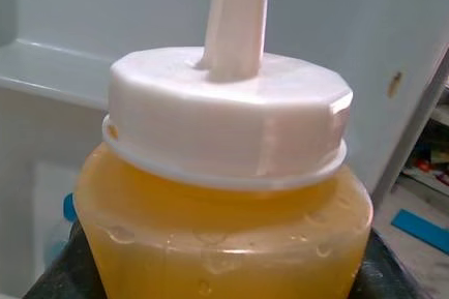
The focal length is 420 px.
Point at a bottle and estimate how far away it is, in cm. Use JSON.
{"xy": [223, 214], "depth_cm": 5.7}
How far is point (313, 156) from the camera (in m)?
0.059
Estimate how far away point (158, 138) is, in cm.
5.8
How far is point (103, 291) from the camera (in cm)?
6.2
